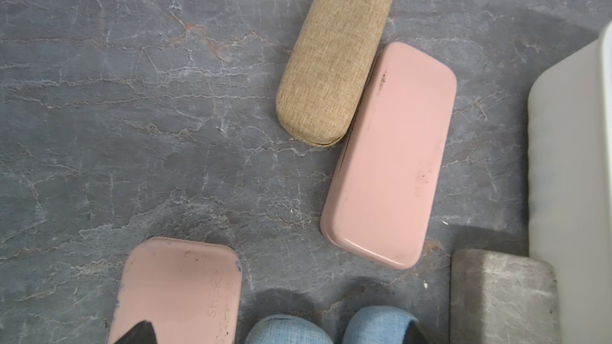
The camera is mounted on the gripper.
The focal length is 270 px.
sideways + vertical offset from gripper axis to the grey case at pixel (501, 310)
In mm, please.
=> 156 to the right and 77 down
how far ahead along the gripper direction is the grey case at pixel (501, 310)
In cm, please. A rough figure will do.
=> 7
